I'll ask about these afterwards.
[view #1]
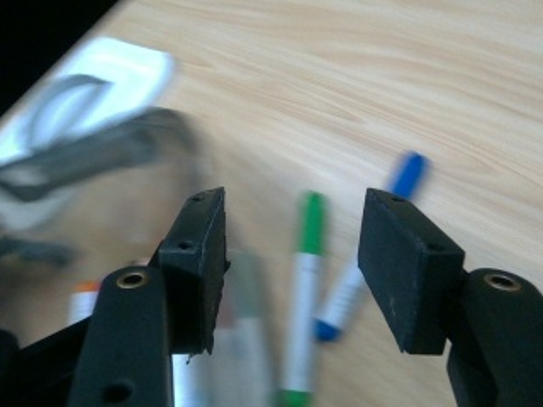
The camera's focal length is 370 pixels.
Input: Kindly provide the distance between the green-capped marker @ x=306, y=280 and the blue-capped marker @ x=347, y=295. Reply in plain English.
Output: The actual distance between the green-capped marker @ x=306, y=280 and the blue-capped marker @ x=347, y=295 is close to 2.7 centimeters.
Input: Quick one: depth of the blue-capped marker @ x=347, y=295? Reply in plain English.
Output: The distance between the camera and the blue-capped marker @ x=347, y=295 comes out to 22.1 centimeters.
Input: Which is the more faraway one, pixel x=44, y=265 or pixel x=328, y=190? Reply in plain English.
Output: Measured from the camera, the farther of pixel x=44, y=265 and pixel x=328, y=190 is pixel x=44, y=265.
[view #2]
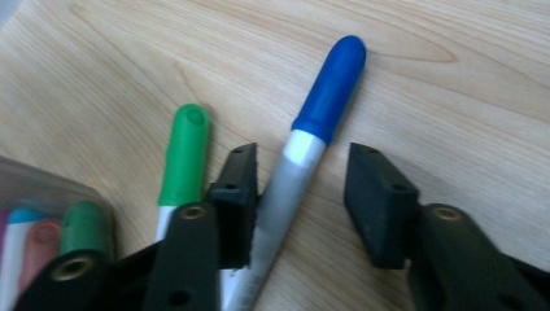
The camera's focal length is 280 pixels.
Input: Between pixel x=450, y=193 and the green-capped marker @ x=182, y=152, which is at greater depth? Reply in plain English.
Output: Out of pixel x=450, y=193 and the green-capped marker @ x=182, y=152, the one further from the camera is the green-capped marker @ x=182, y=152.
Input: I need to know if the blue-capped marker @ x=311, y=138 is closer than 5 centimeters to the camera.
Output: no
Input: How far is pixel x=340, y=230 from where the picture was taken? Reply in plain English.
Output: Pixel x=340, y=230 has a depth from the camera of 10.8 centimeters.
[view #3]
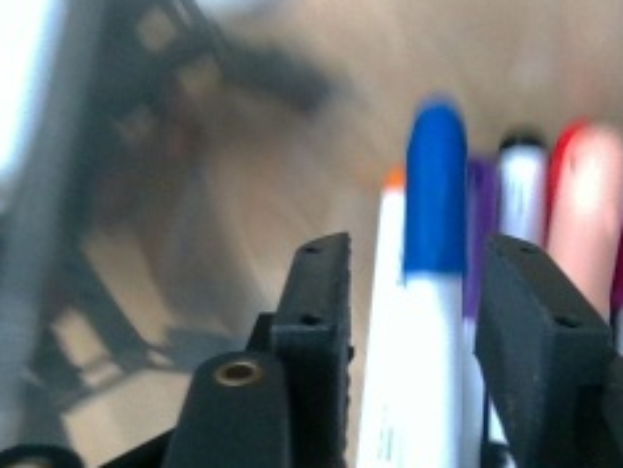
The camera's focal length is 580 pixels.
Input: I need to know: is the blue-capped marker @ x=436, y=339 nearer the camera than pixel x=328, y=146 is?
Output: yes
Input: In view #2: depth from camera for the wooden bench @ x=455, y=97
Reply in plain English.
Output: The distance from the camera to the wooden bench @ x=455, y=97 is 11.0 centimeters.
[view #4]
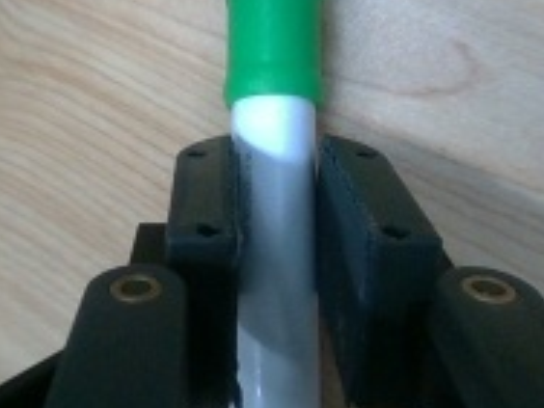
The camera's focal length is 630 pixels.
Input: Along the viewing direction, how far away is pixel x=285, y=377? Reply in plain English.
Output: The image puts pixel x=285, y=377 at a depth of 9.0 centimeters.
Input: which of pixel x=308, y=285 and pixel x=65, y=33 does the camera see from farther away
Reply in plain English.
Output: Ranking pixel x=308, y=285 and pixel x=65, y=33 by depth, the farther comes out as pixel x=65, y=33.
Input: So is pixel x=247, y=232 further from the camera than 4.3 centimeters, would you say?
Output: yes
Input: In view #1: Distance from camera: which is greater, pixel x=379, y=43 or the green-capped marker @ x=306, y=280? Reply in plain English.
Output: Of pixel x=379, y=43 and the green-capped marker @ x=306, y=280, the one with the larger depth is pixel x=379, y=43.
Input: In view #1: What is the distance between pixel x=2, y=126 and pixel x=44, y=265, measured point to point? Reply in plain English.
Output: distance from pixel x=2, y=126 to pixel x=44, y=265 is roughly 23.5 centimeters
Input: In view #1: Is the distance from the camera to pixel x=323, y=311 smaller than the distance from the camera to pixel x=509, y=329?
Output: no
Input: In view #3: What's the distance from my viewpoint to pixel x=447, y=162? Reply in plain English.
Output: The image puts pixel x=447, y=162 at a depth of 14.6 centimeters.
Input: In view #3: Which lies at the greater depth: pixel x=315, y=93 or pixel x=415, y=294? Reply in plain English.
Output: Comparing how far pixel x=315, y=93 and pixel x=415, y=294 are from the camera, the farther is pixel x=315, y=93.
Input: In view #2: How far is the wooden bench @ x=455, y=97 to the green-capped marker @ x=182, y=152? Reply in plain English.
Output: In the real scene, the wooden bench @ x=455, y=97 and the green-capped marker @ x=182, y=152 are separated by 11.4 centimeters, point to point.
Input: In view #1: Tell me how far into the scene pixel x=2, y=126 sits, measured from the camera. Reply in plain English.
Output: The camera sees pixel x=2, y=126 at a depth of 44.4 centimeters.
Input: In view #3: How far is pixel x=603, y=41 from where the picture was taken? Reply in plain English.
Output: The range from the camera to pixel x=603, y=41 is 17.5 centimeters.
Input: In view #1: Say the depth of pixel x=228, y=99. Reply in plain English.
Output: The camera is separated from pixel x=228, y=99 by 34.8 centimeters.
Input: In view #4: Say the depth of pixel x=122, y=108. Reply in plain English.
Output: Pixel x=122, y=108 is at a depth of 13.1 centimeters.
